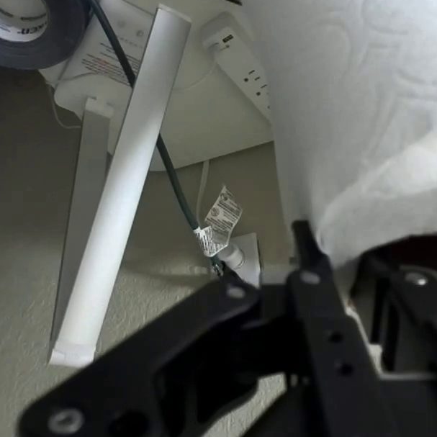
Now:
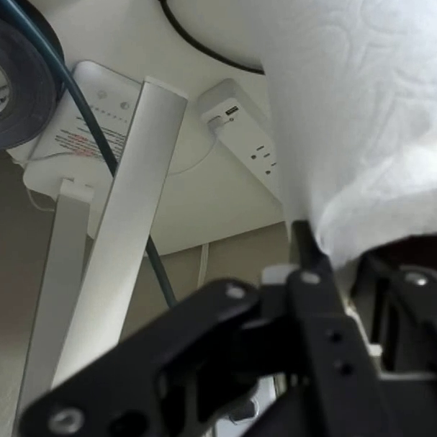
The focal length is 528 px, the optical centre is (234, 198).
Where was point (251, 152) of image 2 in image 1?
[244, 75]
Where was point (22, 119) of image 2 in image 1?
[56, 44]
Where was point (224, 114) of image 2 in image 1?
[222, 42]
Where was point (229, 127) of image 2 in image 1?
[225, 53]
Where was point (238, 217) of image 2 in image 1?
[234, 135]
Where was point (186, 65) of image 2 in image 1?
out of view
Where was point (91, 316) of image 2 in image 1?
[120, 180]
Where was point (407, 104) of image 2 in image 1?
moved
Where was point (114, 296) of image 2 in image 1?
[136, 168]
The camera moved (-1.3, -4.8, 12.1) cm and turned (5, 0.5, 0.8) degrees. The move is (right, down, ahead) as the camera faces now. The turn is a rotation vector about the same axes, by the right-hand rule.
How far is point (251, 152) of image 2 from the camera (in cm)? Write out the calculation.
Match in image 1: (244, 75)
Lens distortion: small
With the camera's turn undone = (244, 75) rotated by (-5, -0.5, -0.8) degrees = (238, 123)
Shift in y = 123 - 152 = -29 px
Pixels from centre = 123 - 198 = -75 px
Depth = (focal length * move down - pixels from centre * move ahead) / shift = (528 * (-4.8) - (-75) * 12.1) / (-29) = (-2534.4 - (-907.5)) / (-29) = -1626.9 / (-29) = 56.1 cm
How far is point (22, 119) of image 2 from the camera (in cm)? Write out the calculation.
Match in image 1: (56, 44)
Lens distortion: small
With the camera's turn undone = (56, 44) rotated by (-5, -0.5, -0.8) degrees = (53, 95)
Shift in x = 53 - 22 = 31 px
Pixels from centre = 53 - 234 = -181 px
Depth = (focal length * move right - pixels from centre * move ahead) / shift = (528 * (-1.3) - (-181) * 12.1) / 31 = (-686.4 - (-2190.1)) / 31 = 1503.7 / 31 = 48.5 cm
